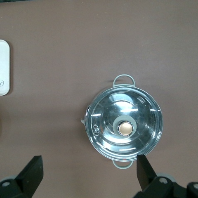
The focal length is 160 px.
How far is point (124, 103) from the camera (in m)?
0.59
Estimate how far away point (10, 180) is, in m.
0.11
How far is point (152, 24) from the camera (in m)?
0.60
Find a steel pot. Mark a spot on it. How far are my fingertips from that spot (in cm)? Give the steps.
Where the fingertips would meet: at (89, 157), depth ≈ 16.4 cm
Steel pot: at (124, 123), depth ≈ 45.5 cm
Forward = object depth - fingertip depth = 45.5 - 16.4 = 29.1 cm
Right of the fingertips ≈ 8.0 cm
Down from the fingertips ≈ 0.9 cm
Straight-line distance = √(forward² + right² + down²) = √(29.1² + 8.0² + 0.9²) = 30.2 cm
